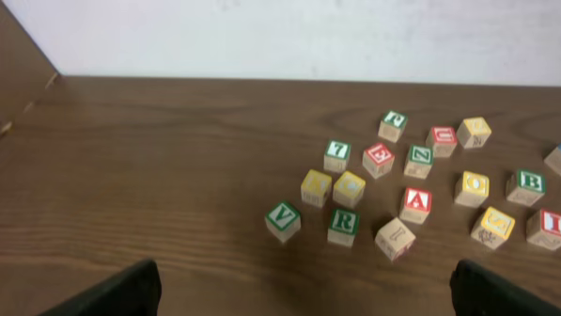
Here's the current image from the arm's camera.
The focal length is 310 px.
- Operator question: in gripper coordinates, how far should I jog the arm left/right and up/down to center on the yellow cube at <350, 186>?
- Right 5.7 cm / down 10.9 cm
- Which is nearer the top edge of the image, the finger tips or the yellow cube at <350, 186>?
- The yellow cube at <350, 186>
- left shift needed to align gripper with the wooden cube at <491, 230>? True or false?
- False
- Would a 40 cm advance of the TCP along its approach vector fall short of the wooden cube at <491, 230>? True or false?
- False
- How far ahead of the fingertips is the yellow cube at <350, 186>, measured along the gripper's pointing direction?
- Around 25.2 cm
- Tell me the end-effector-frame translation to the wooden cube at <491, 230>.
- Right 20.6 cm / down 13.3 cm / forward 19.7 cm
